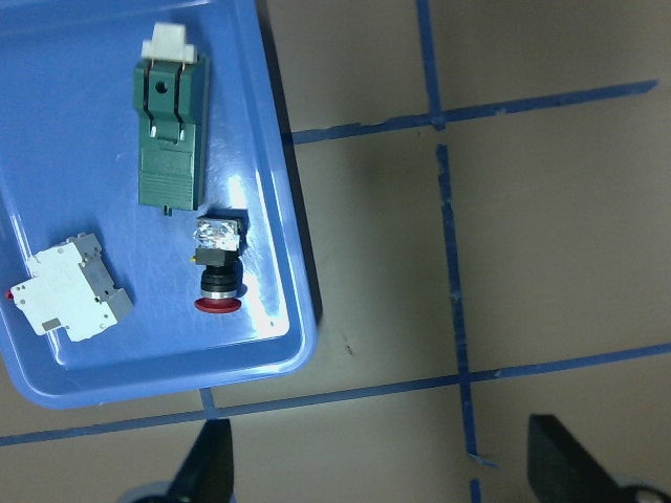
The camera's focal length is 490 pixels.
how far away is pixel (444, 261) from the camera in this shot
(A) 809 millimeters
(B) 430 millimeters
(B)
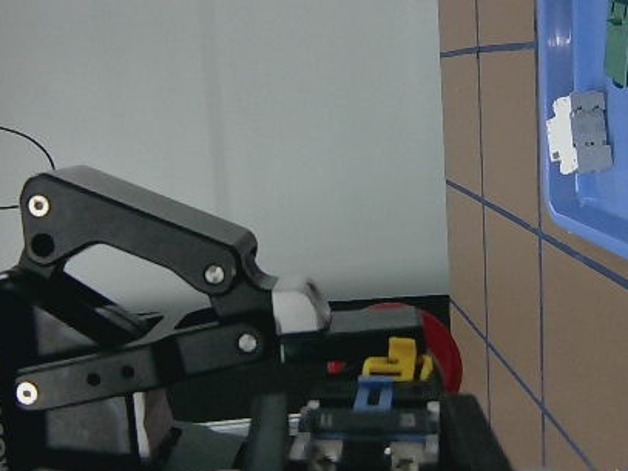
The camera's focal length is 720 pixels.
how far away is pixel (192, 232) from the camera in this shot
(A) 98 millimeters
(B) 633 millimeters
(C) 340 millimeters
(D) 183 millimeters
(D)
